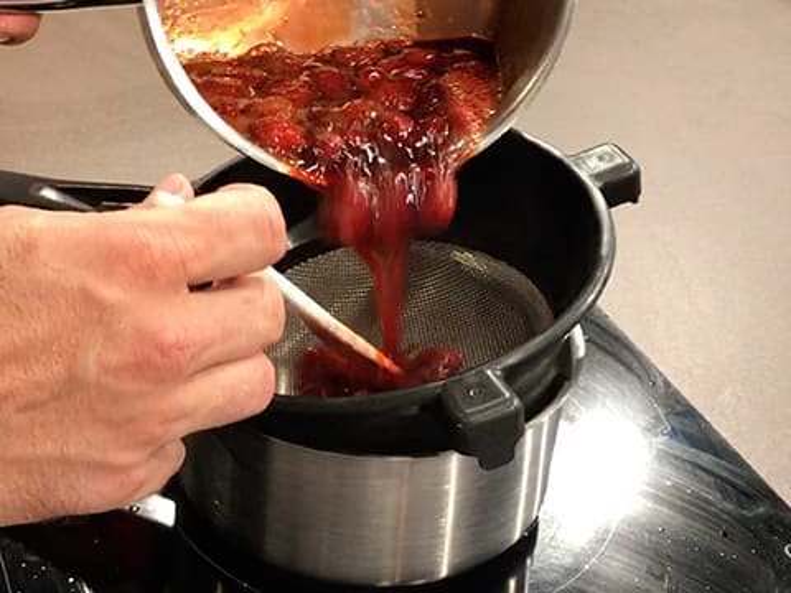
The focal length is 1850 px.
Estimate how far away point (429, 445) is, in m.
0.703
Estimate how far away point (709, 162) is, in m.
1.119
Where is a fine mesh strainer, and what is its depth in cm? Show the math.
Position in the image: (429, 312)
Edges: (287, 318), (544, 302)
Apparent size = sqrt((544 - 287)**2 + (318 - 302)**2) = 257 px
Real size ~ 12.0 cm
Distance = focal length * real size / apparent size = 1850 * 12.0 / 257 = 86.4 cm
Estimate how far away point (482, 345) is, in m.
0.846
